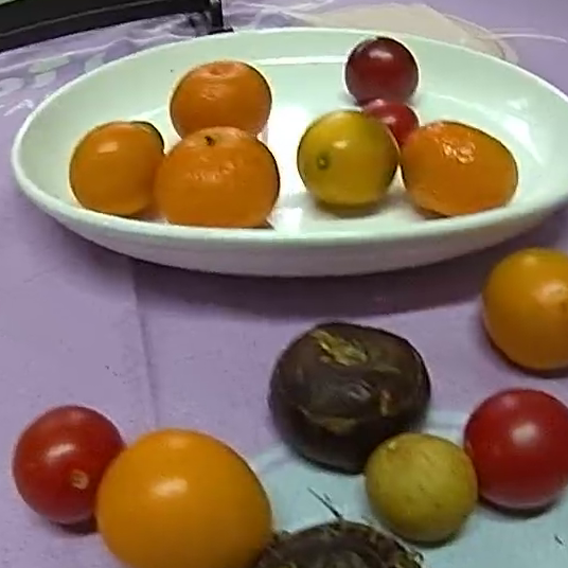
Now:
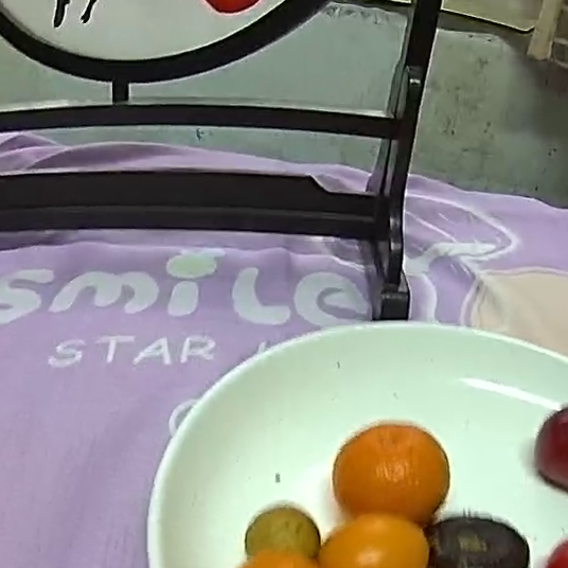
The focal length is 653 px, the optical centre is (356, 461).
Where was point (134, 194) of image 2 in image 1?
out of view
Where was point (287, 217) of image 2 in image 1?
[123, 9]
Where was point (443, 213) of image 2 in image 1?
out of view
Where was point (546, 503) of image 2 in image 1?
hidden
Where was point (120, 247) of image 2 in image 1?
out of view
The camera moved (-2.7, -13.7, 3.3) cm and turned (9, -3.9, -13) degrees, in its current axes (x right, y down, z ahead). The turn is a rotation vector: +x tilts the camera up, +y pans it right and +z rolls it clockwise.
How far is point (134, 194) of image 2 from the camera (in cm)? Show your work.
In image 1: out of view, so can't triangulate
Estimated depth ≈ 36.6 cm
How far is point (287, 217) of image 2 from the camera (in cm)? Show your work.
In image 1: (123, 9)
Lens distortion: too large to triangulate
Estimated depth ≈ 38.5 cm
